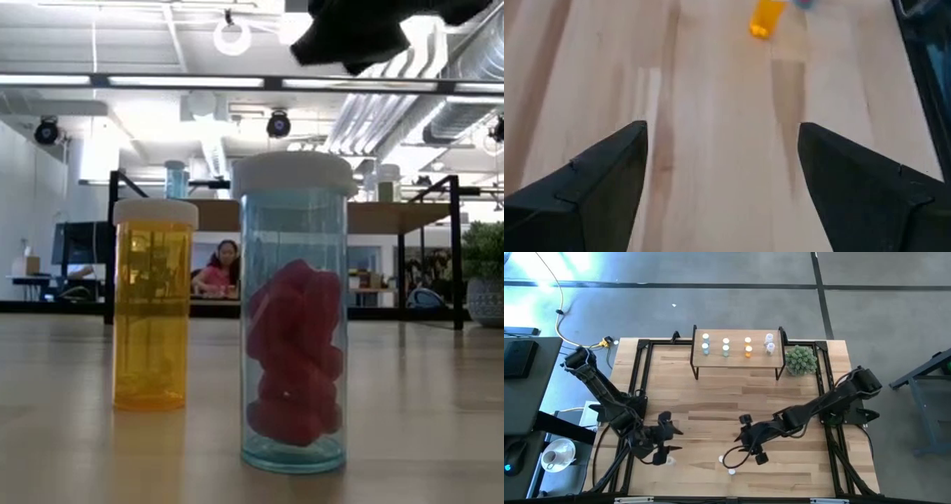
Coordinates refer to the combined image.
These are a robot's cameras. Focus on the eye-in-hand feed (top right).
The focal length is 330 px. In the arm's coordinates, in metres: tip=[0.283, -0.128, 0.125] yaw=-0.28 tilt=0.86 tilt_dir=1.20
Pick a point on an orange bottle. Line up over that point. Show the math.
Orange bottle: pixel (771, 0)
Where the gripper would land: (695, 205)
Offset right in the image ≈ 0.054 m
Offset up in the image ≈ 0.144 m
Image right, in the arm's axes = (cos(yaw), sin(yaw)) = (cos(-0.28), sin(-0.28)) = (0.961, -0.276)
Image up, in the arm's axes = (-sin(yaw), cos(yaw)) = (0.276, 0.961)
Move = offset right · image right + offset up · image up = 0.054 · (0.961, -0.276) + 0.144 · (0.276, 0.961) = (0.092, 0.123) m
Goal = tip + move = (0.283, -0.128) + (0.092, 0.123) = (0.375, -0.005) m
Distance to move = √(0.092² + 0.123²) = 0.154 m
Already lined up (within 0.02 m)? 0.154 ≥ 0.02, so no
